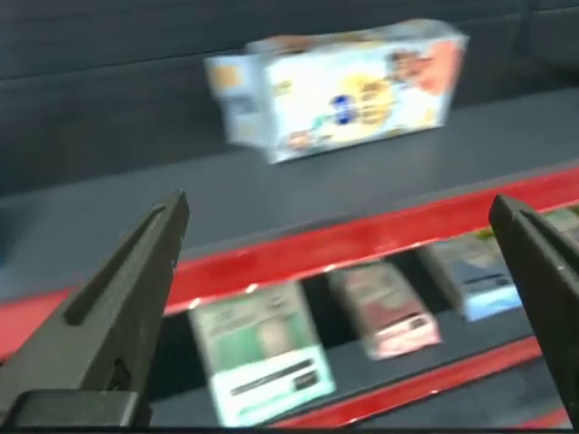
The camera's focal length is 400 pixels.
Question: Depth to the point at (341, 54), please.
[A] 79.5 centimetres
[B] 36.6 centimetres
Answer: B

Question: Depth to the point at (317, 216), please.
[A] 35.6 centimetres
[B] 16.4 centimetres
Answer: A

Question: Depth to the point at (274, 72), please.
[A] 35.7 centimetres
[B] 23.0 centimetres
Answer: A

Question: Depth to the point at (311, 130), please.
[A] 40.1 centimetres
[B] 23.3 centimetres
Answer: A

